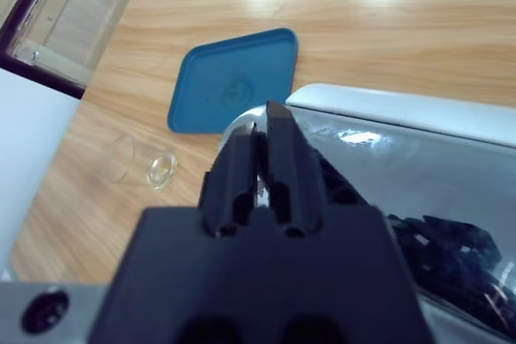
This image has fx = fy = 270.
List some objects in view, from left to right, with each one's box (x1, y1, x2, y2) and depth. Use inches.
clear glass cup: [104, 135, 177, 189]; 19.4 in
blue plastic tray: [168, 29, 298, 134]; 17.2 in

